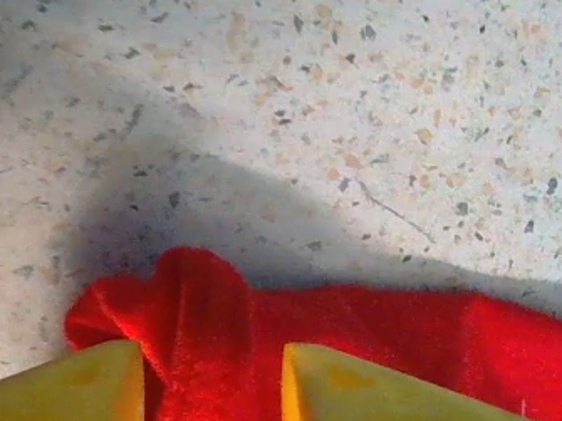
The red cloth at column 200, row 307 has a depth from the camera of 4.7in.
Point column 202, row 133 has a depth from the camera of 5.3in.
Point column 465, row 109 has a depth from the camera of 6.2in.
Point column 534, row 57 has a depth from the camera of 6.3in.
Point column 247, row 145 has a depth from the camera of 5.5in.
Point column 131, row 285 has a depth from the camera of 4.9in.
